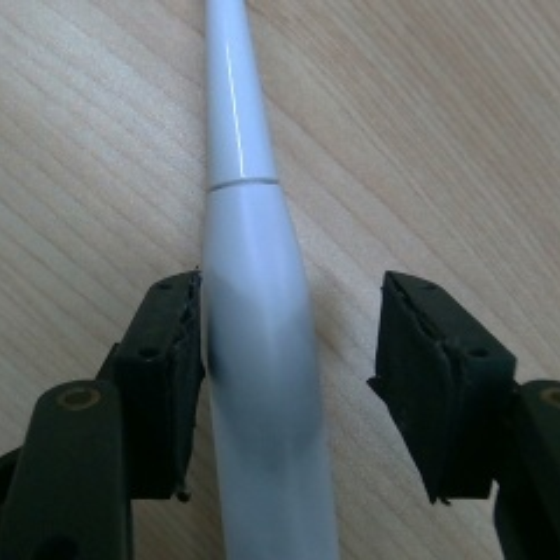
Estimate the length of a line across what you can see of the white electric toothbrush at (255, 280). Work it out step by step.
Actual span ≈ 1.8 cm
Edges: (205, 286), (304, 276)
Span in the image = sqrt((304 - 205)^2 + (286 - 276)^2) = 100 px
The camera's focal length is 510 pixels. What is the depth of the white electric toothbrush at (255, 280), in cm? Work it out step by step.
Distance = focal length * actual span / span in the image = 510 * 1.8 / 100 = 9.2 cm
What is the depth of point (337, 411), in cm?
12.7
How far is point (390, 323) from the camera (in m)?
0.093
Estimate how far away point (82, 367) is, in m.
0.120
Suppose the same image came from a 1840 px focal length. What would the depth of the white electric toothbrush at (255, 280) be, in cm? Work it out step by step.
Distance = focal length * actual span / span in the image = 1840 * 1.8 / 100 = 33.1 cm
